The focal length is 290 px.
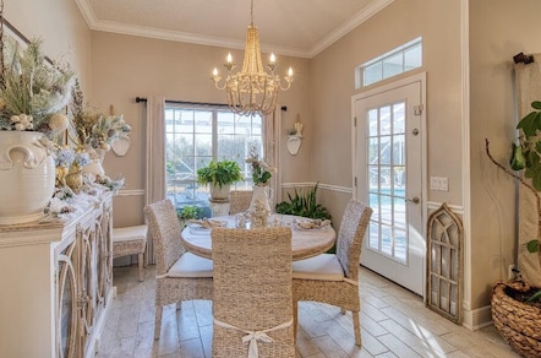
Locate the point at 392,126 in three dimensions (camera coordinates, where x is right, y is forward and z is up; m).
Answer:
(1.29, 3.11, 0.58)

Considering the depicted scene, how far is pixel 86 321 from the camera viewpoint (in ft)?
5.79

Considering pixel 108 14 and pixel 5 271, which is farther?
pixel 108 14

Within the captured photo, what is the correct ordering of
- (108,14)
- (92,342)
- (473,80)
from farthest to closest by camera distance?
1. (108,14)
2. (473,80)
3. (92,342)

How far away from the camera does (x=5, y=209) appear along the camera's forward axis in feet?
3.48

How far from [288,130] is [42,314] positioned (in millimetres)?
3734

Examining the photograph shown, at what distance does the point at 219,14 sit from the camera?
318cm

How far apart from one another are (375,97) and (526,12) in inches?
54.4

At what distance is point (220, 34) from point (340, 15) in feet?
5.22

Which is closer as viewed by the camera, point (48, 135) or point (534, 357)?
point (48, 135)

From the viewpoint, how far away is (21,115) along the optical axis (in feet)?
3.33

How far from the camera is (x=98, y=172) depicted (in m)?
2.23

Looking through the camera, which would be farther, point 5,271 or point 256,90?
point 256,90

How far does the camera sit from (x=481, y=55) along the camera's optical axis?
2333mm

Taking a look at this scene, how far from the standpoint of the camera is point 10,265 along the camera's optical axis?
1.09 meters

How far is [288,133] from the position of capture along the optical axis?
4435 mm

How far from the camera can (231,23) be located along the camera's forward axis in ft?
11.2

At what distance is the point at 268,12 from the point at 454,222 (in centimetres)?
285

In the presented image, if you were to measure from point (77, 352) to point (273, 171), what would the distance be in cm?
167

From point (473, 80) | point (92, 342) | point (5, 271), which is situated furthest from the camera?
point (473, 80)

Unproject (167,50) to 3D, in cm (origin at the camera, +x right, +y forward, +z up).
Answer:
(-142, 366, 176)

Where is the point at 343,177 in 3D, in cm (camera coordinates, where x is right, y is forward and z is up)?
(96, 392, 6)

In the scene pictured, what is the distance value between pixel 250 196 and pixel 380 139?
1606mm
